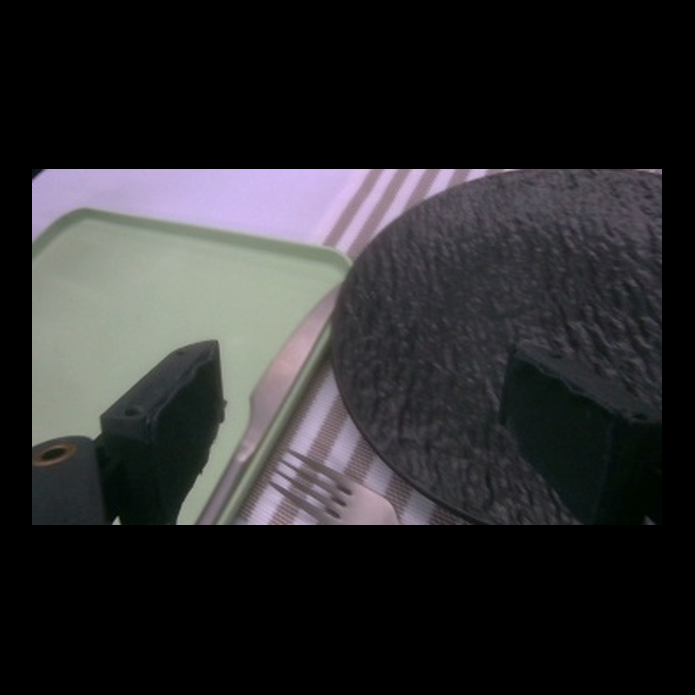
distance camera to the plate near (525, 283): 21.2 cm
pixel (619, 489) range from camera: 6.9 cm
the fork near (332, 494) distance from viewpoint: 18.8 cm
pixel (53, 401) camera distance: 26.6 cm
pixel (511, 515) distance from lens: 14.8 cm
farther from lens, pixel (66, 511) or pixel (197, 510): pixel (197, 510)
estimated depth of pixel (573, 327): 19.3 cm
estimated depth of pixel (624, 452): 6.7 cm
